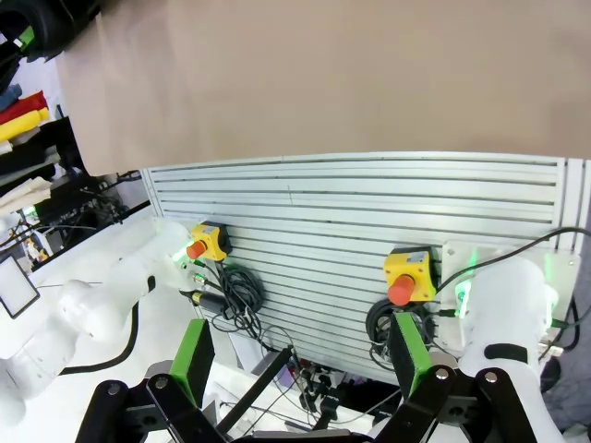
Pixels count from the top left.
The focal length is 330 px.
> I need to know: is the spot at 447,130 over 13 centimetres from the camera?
yes
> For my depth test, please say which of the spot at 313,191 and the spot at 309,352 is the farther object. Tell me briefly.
the spot at 309,352
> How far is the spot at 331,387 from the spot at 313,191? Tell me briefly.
Looks like 57.1 centimetres.
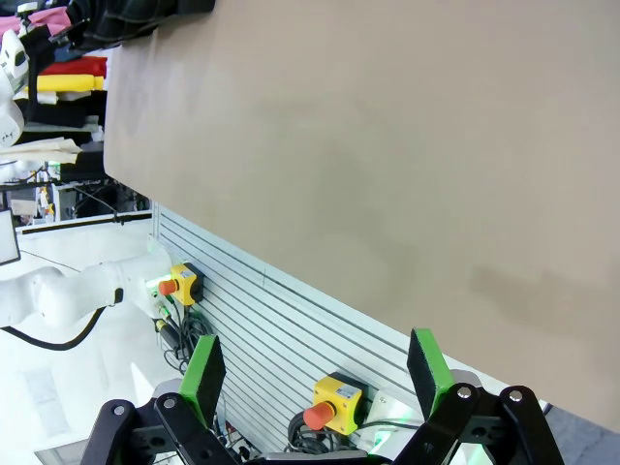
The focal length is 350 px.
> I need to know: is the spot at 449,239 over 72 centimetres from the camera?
no
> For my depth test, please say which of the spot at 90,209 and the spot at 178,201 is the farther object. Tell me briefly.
the spot at 90,209
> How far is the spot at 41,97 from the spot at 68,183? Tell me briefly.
Looks like 149.0 centimetres.
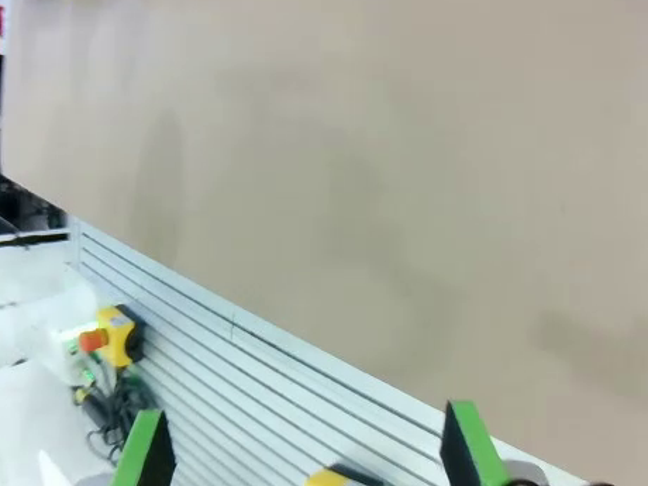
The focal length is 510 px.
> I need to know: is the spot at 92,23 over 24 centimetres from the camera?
yes
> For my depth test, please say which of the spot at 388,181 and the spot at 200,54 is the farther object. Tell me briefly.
the spot at 200,54
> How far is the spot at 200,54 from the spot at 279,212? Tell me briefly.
Looks like 17.5 centimetres.
